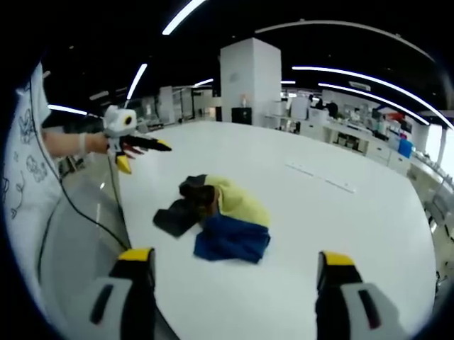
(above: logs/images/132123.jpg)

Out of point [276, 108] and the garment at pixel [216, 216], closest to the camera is the garment at pixel [216, 216].
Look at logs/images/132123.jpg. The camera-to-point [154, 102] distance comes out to 4.75 m.
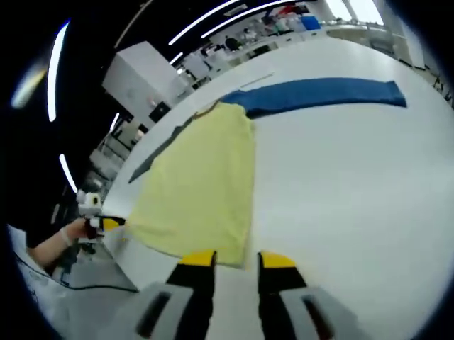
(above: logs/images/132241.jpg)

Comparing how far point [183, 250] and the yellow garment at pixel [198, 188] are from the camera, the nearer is point [183, 250].
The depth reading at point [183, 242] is 0.18 m.
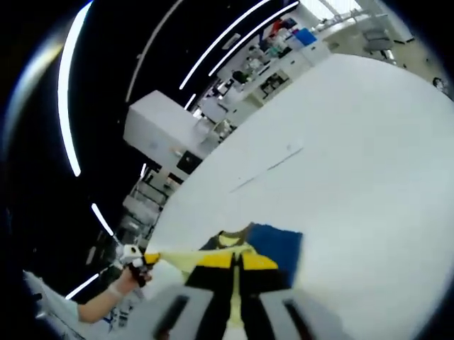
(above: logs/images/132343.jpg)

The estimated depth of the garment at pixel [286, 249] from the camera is 0.21 m.
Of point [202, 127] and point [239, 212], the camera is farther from point [202, 127].
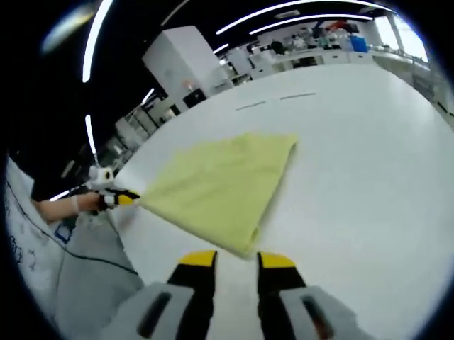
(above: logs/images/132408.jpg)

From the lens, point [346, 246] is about 0.10 m away.
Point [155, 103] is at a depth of 4.66 m.
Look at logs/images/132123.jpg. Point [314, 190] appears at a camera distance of 0.41 m.
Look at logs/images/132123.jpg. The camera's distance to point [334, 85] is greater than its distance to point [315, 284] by 3.79 m.
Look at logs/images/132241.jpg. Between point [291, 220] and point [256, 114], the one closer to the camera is point [291, 220].
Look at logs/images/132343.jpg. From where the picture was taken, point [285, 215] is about 0.27 m away.
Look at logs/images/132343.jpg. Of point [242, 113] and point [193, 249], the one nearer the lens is point [193, 249].
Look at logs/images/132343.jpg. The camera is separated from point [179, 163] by 2.74 m.
